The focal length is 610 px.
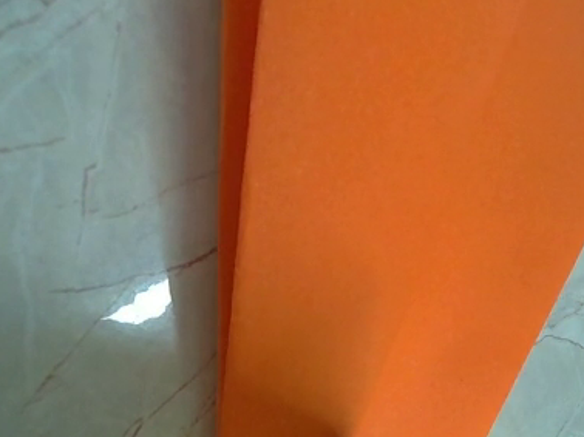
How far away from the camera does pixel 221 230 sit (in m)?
0.072

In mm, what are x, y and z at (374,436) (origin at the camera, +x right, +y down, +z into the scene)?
(13, 34, 92)

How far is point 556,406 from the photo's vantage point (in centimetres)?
14.7

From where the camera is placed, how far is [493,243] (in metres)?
0.105

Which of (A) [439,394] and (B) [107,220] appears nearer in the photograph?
(B) [107,220]

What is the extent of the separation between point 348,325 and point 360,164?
0.022 m

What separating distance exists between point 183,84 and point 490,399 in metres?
0.087

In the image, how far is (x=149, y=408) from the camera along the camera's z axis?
0.228 feet

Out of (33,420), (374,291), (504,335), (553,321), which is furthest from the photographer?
(553,321)

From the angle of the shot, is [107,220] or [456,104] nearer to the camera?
[107,220]

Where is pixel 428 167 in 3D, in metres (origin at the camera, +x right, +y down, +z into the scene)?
(0.020, -0.008, 0.090)

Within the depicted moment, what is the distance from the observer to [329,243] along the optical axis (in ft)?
0.260

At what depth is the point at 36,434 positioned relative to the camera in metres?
0.062

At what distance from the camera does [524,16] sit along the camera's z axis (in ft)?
0.333

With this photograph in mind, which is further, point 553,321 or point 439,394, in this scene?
point 553,321

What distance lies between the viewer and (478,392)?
0.112 metres

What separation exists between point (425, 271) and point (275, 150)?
35mm

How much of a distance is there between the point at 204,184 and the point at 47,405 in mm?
28

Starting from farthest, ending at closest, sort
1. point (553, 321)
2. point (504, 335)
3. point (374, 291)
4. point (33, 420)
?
point (553, 321) → point (504, 335) → point (374, 291) → point (33, 420)

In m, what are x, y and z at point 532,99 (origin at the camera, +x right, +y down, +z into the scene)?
(0.043, -0.021, 0.107)

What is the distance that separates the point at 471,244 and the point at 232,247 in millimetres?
46

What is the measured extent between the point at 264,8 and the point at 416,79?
0.088 ft

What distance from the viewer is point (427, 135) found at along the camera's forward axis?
8.8 cm
